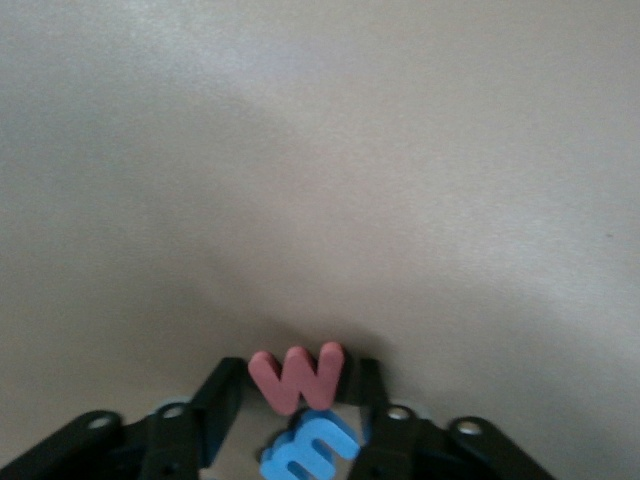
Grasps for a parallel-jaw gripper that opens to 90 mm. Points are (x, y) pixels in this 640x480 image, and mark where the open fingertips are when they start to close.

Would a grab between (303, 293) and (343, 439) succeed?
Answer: No

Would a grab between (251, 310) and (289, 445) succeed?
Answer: No

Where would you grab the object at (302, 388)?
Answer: [[192, 360], [398, 377]]

